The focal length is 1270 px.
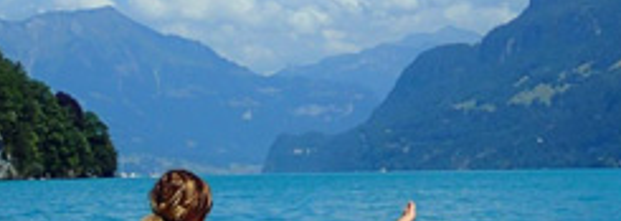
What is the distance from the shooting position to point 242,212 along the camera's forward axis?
5315 centimetres

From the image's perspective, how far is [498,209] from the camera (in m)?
51.6

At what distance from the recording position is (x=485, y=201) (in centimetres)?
6121

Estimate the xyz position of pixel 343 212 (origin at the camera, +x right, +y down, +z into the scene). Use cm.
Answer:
(139, 427, 5358)

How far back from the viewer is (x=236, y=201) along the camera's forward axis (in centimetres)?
6895

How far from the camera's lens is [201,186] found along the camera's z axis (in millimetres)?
11585

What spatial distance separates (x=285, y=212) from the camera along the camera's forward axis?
52659 millimetres

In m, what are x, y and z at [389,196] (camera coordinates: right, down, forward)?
(4.74, 5.19, 76.68)

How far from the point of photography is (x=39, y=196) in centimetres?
6778

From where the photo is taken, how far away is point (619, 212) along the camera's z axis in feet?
157

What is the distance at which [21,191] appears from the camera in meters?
77.7
